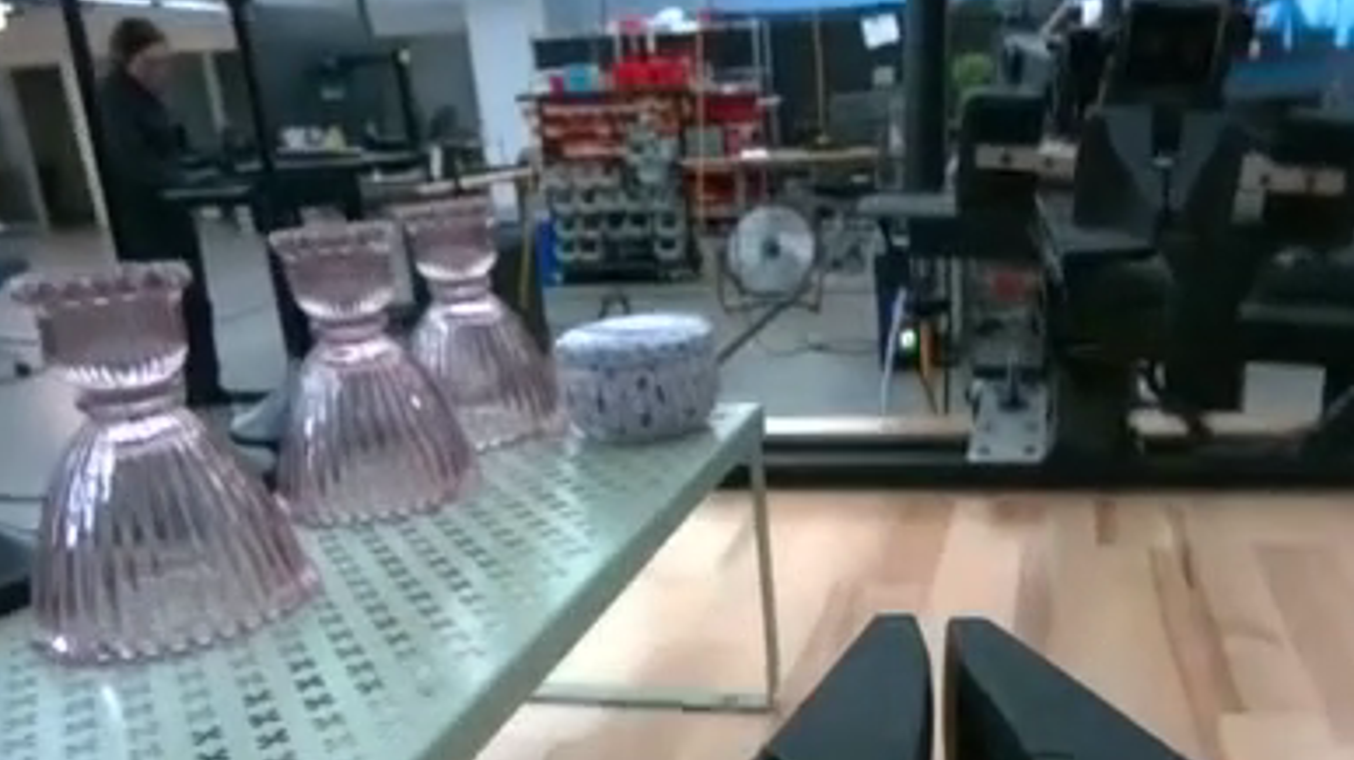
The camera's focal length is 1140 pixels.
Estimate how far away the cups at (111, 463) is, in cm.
27.7
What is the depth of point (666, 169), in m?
4.031
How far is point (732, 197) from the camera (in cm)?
406.9
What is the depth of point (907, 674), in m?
0.091
